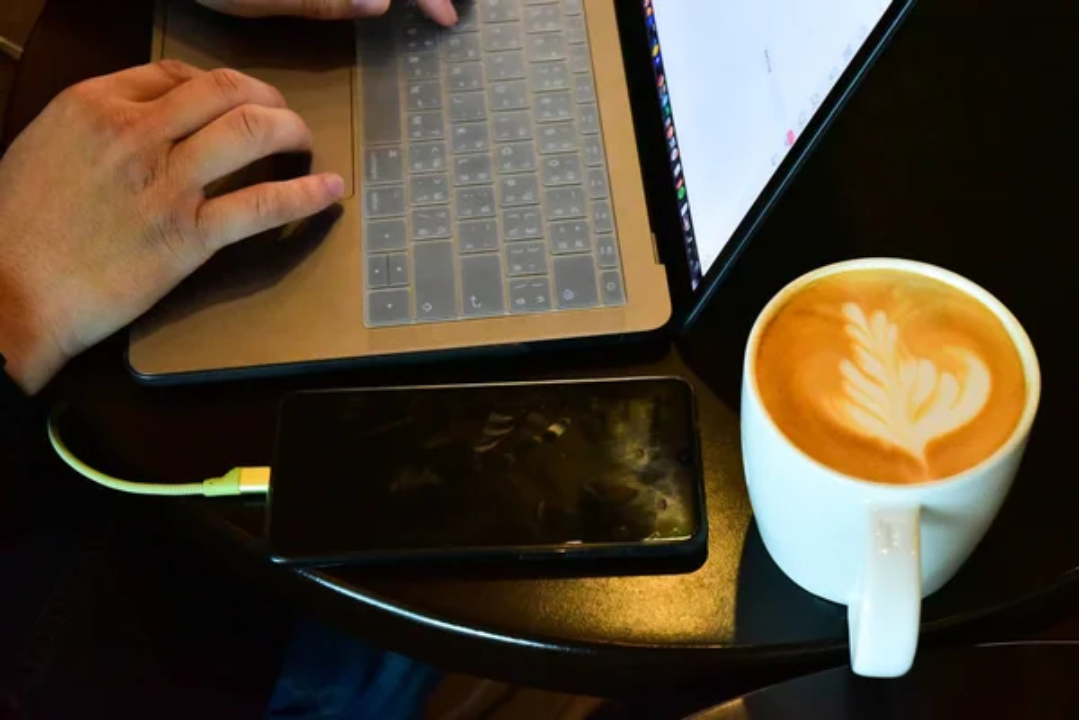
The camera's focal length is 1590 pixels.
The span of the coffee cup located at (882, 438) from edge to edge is 9.2 centimeters.
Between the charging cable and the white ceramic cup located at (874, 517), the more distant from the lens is the charging cable.
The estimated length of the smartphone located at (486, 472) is 15.6 centimeters.
